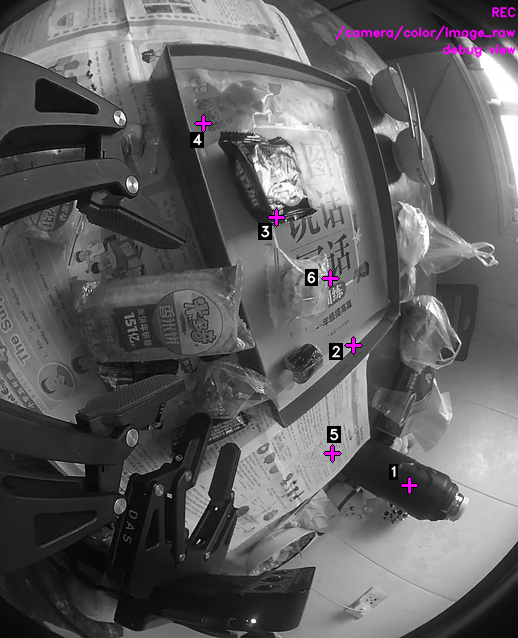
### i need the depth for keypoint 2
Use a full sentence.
The z-distance from the camera to keypoint 2 is 0.265 metres.

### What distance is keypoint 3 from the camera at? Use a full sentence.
From the viewpoint of this photo, keypoint 3 is 0.151 metres away.

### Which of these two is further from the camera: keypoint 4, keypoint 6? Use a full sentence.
From the camera's viewpoint, the farther of keypoint 4 and keypoint 6 is keypoint 6.

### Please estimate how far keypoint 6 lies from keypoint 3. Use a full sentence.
The vector from keypoint 6 to keypoint 3 has a length of 0.106 metres.

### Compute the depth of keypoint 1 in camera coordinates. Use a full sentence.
Measured from the camera, keypoint 1 is 0.290 metres away.

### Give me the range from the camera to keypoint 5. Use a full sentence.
From where the picture was taken, keypoint 5 is about 0.347 metres away.

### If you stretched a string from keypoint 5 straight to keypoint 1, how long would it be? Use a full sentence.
As the crow flies, keypoint 5 to keypoint 1 is 0.183 metres.

